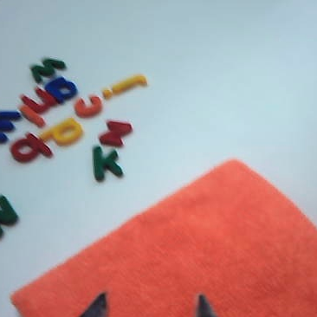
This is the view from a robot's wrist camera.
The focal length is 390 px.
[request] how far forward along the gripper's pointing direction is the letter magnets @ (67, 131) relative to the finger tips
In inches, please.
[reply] roughly 8.9in
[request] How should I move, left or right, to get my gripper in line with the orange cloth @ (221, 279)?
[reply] right
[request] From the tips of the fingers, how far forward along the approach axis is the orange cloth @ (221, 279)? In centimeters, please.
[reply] roughly 8.6cm
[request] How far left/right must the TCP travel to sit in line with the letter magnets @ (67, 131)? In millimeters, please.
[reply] 93mm left
